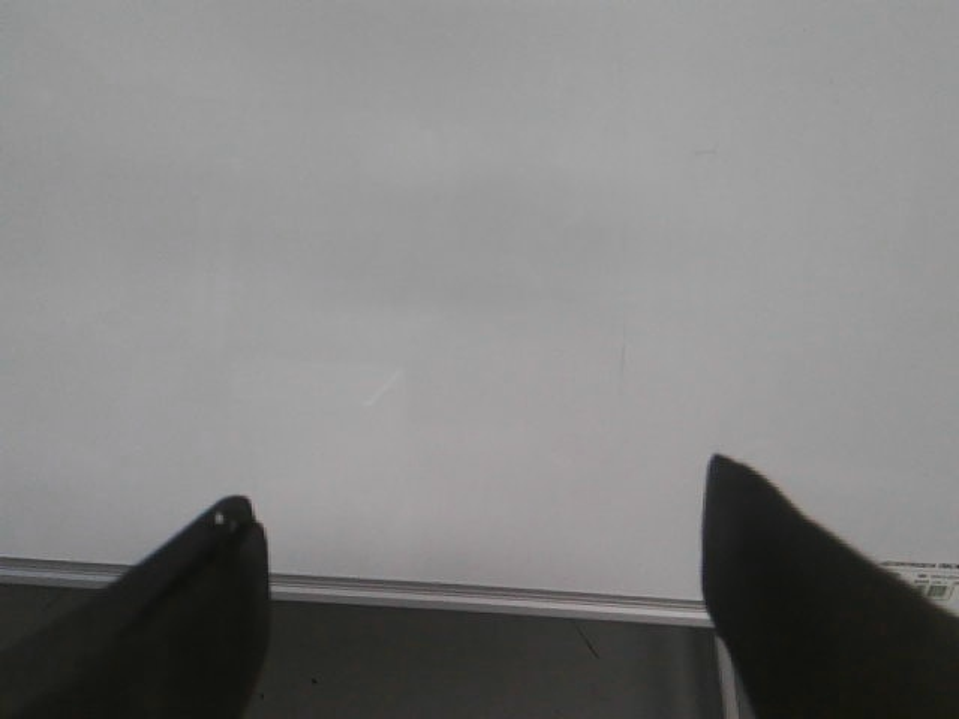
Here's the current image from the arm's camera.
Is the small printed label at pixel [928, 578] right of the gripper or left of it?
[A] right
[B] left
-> A
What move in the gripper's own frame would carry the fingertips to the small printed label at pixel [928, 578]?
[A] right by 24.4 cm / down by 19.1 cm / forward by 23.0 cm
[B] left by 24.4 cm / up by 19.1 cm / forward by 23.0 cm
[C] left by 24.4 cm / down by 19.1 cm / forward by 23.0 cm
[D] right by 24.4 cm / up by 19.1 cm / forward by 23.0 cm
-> A
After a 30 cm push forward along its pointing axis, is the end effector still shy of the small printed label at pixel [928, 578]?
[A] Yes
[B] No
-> B
